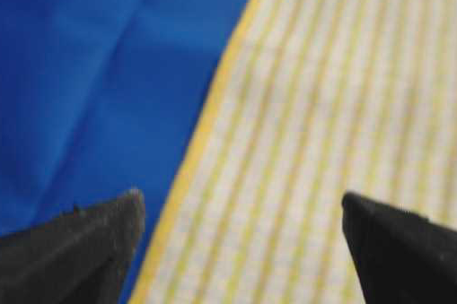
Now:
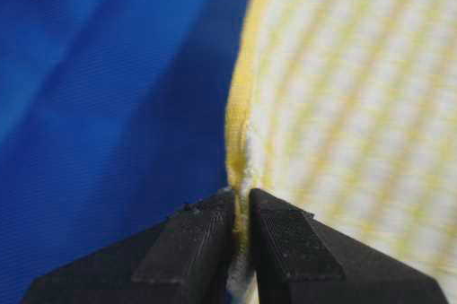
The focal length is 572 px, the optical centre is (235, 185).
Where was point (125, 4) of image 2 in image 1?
[79, 174]
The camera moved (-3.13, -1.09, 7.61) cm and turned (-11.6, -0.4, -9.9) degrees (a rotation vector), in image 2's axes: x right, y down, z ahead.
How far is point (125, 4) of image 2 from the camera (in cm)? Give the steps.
Same point in image 1: (79, 174)
Lens distortion: small
Without the rotation = (79, 174) rotated by (11.6, 0.4, 9.9) degrees = (93, 29)
Shift in x = 93 - 125 = -32 px
Pixels from centre = 93 - 235 = -142 px
Depth = (focal length × move right - pixels from centre × move ahead) / shift = (572 × (-3.13) - (-142) × 7.61) / (-32) = (-1790.36 - (-1080.62)) / (-32) = -709.74 / (-32) = 22.2 cm
